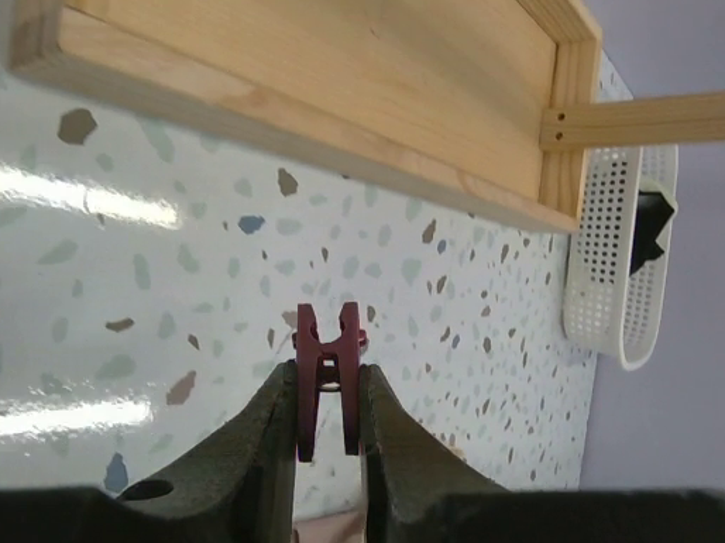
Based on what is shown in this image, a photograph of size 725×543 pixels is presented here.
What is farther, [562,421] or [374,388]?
[562,421]

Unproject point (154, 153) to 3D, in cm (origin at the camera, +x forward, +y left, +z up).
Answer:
(27.8, 10.5, 6.0)

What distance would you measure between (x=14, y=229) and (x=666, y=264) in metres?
0.889

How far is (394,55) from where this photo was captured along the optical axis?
411 mm

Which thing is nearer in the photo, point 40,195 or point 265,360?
point 40,195

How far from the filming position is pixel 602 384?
3.036 ft

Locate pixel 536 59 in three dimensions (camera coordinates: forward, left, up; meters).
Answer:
(0.608, -0.193, 0.234)

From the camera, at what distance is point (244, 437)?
0.093 metres

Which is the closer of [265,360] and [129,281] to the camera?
[129,281]

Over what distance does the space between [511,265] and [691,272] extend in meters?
0.430

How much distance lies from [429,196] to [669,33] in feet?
1.720

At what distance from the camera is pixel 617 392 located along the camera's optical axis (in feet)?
2.991

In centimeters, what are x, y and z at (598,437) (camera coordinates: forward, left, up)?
(92.0, -40.0, -28.2)

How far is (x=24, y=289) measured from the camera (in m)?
0.237

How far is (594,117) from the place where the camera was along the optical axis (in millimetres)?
598

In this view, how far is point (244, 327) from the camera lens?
0.334 meters

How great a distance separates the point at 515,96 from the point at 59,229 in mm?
473

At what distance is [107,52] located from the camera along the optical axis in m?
0.205

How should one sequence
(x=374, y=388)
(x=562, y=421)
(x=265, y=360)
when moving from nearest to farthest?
(x=374, y=388)
(x=265, y=360)
(x=562, y=421)

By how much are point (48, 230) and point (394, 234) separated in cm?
26.0

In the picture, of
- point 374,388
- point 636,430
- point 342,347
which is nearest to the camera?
point 374,388

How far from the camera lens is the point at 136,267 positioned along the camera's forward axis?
276 millimetres

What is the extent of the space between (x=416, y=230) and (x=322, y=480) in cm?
21.4
